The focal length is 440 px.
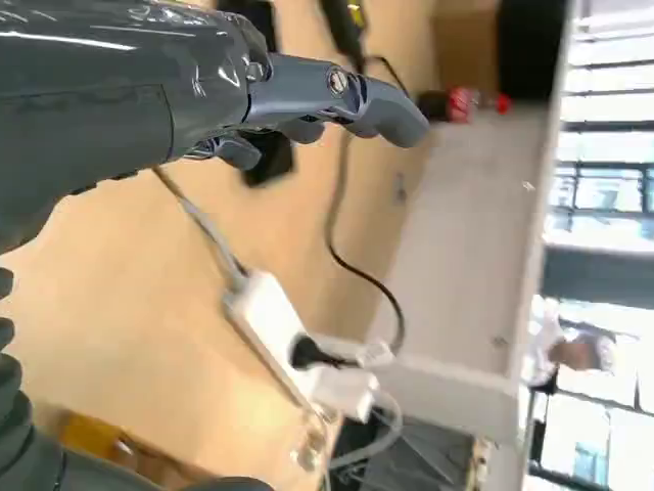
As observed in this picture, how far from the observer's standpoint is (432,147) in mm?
994

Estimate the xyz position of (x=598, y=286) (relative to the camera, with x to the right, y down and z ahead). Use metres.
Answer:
(0.382, 0.059, 0.625)

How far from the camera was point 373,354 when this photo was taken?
1.718 ft

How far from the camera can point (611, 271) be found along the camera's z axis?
2.082ft

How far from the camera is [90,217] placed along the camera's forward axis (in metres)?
0.29

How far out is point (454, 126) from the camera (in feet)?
3.35

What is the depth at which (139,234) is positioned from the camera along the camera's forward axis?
12.93 inches

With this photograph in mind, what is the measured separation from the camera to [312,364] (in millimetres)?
529

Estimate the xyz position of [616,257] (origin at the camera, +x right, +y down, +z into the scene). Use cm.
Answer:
(42.0, 1.7, 64.3)

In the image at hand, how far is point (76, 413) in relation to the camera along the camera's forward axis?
29.7 cm

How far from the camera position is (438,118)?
1.03 meters

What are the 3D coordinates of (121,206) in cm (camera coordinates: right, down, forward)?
(-14.8, -2.8, 30.9)
